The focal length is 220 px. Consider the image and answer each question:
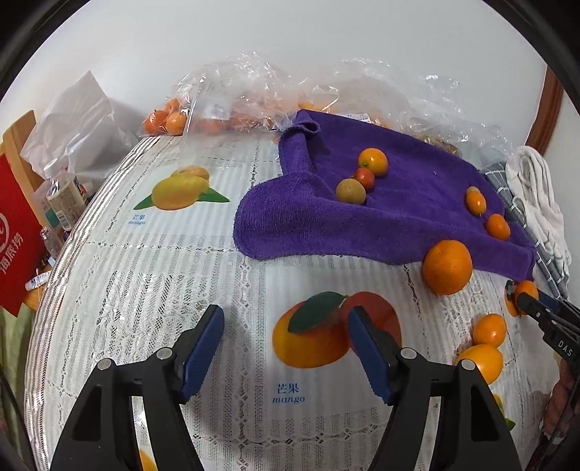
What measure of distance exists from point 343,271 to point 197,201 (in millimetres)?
131

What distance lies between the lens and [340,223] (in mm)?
138

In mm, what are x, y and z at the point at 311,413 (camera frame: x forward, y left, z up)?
(93, -13, -84)

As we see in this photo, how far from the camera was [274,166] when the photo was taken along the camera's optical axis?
22.1cm

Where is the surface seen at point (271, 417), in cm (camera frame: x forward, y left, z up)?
(9.0, 0.8, -8.4)

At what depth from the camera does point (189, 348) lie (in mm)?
76

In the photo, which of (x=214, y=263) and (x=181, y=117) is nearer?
(x=214, y=263)

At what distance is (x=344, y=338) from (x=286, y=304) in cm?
4.1

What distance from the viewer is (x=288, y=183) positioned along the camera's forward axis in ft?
0.456

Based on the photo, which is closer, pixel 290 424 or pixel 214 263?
pixel 290 424

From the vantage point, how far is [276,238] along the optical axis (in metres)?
0.143

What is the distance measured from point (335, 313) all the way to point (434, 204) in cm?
19.1

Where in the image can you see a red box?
[18,232]

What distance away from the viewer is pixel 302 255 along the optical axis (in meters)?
0.154

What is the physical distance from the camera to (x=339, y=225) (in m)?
0.139

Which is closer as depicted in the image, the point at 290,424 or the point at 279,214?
the point at 290,424

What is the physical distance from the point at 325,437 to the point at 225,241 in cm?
14.1

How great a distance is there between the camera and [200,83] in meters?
0.209
